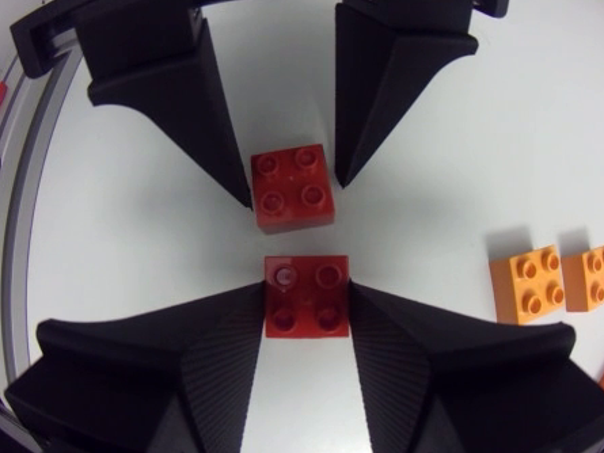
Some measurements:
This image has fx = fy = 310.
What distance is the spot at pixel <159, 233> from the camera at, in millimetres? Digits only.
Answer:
143
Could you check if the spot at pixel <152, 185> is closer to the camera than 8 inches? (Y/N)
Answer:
Y
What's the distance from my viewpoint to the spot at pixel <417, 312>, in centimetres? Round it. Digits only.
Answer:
7
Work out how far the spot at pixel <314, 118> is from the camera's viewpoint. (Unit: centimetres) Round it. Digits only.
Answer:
15
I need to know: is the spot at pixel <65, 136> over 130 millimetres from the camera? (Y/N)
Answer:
Y
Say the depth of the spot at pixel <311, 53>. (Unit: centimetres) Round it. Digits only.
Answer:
16
